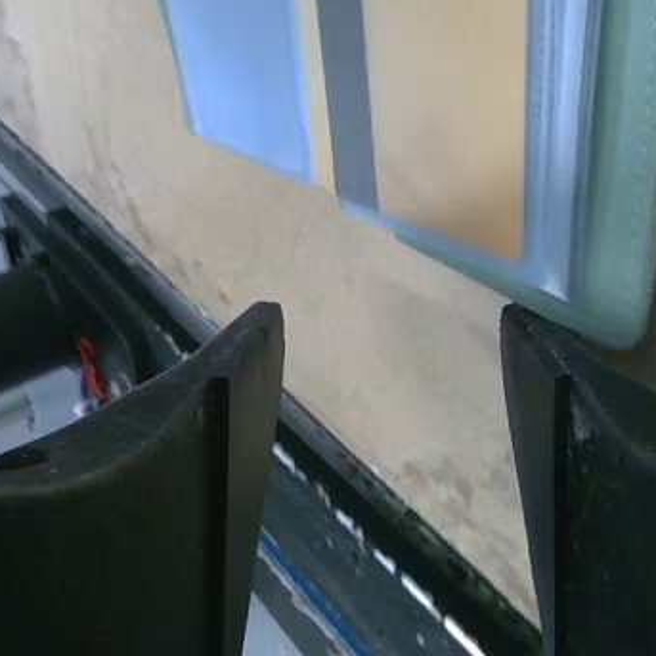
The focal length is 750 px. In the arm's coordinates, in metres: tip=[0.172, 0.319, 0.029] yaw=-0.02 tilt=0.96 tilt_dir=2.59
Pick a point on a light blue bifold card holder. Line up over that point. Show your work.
Light blue bifold card holder: pixel (452, 6)
Where the gripper would land: (468, 284)
Error right in the picture ≈ 0.007 m (measured parallel to the ground, though from here the point appears left of the landing spot)
Error up in the picture ≈ 0.059 m
Picture right, in the arm's axes = (cos(yaw), sin(yaw)) = (cos(-0.02), sin(-0.02)) = (1.000, -0.020)
Picture up, in the arm's axes = (-sin(yaw), cos(yaw)) = (0.020, 1.000)
Move = error right × picture right + error up × picture up = 0.007 × (1.000, -0.020) + 0.059 × (0.020, 1.000) = (0.008, 0.059) m
Goal = tip + move = (0.172, 0.319) + (0.008, 0.059) = (0.180, 0.378) m
Length of the move = √(0.008² + 0.059²) = 0.060 m
Lined up before the move (within 0.02 m)? 0.060 ≥ 0.02, so no
